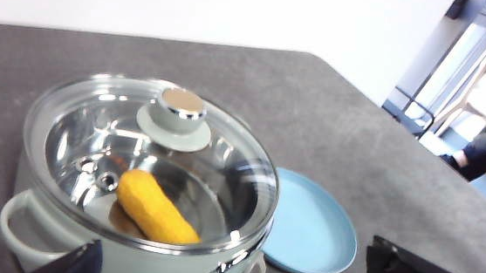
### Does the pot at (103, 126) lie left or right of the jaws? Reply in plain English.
Relative to my fingers, the pot at (103, 126) is on my left.

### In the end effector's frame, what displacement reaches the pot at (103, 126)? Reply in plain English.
The TCP reaches the pot at (103, 126) after a tool-frame translation of 13.9 cm left, 3.0 cm down and 28.9 cm forward.

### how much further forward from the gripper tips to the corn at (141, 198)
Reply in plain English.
Projected onto the approach axis, the distance from the fingertips to the corn at (141, 198) comes to 25.1 cm.

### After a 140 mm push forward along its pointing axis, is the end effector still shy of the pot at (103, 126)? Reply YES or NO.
YES.

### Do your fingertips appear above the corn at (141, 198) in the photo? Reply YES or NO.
NO.

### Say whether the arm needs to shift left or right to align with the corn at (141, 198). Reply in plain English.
To bring the tool in line with the corn at (141, 198), nudge it left.

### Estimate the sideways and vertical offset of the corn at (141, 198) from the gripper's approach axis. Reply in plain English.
To line the gripper up with the corn at (141, 198) in its own frame, it should move 9.6 cm left and 9.5 cm down.

